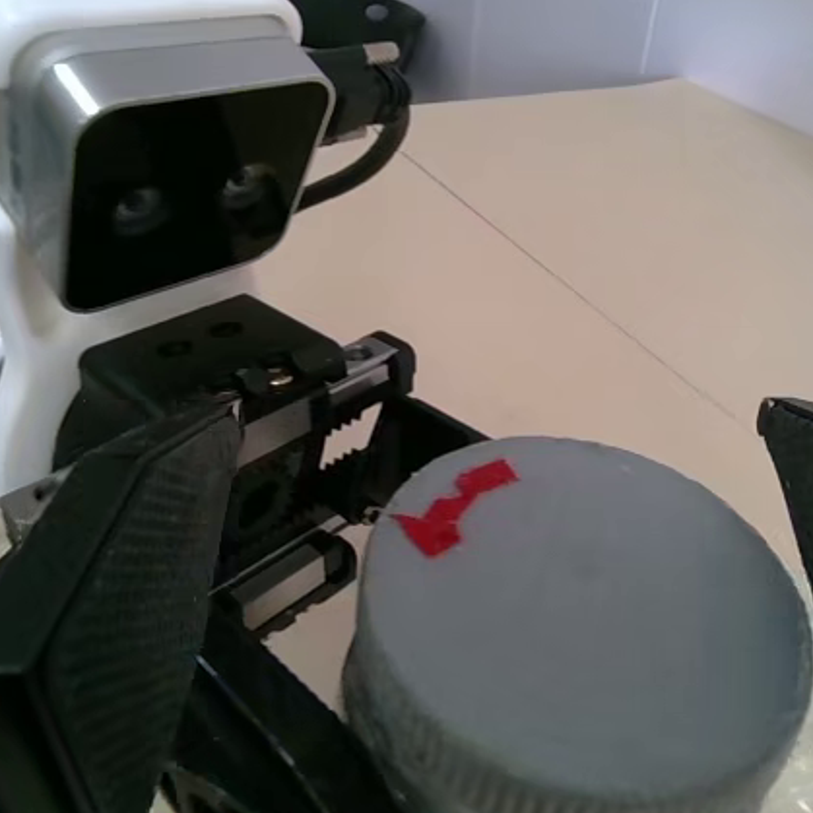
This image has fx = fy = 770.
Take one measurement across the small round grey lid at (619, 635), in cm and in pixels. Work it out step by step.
Real size ≈ 4.9 cm
Endpoints: (356, 635), (808, 635)
Size in pixels = 808 − 356 = 452 px
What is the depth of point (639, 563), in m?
0.086
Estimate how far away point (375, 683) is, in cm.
7.9
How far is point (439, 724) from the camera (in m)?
0.071
